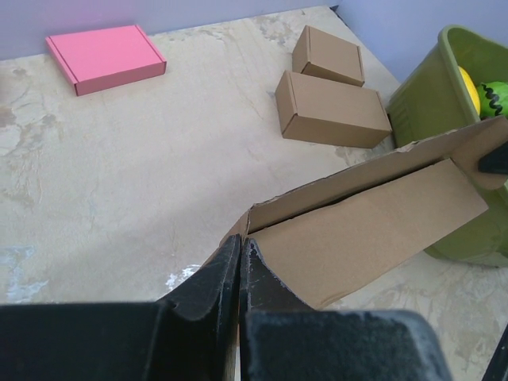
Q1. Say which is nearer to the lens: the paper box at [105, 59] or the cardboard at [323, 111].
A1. The paper box

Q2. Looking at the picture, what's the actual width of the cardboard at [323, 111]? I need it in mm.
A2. 105 millimetres

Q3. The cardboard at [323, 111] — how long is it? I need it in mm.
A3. 191 millimetres

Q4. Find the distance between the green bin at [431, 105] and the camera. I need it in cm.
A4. 48.0 centimetres

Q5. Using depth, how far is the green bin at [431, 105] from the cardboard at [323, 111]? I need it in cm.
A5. 17.1 centimetres

